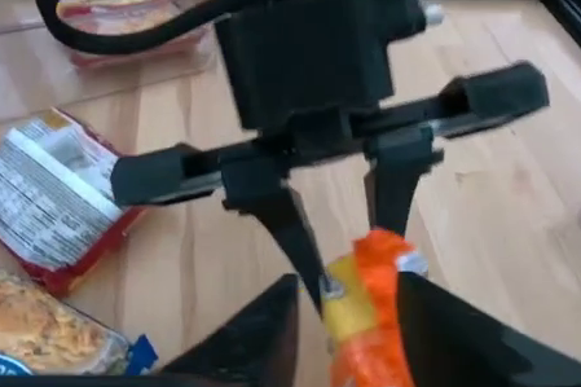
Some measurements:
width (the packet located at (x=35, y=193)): 11.1 cm.
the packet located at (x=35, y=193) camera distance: 27.7 cm.
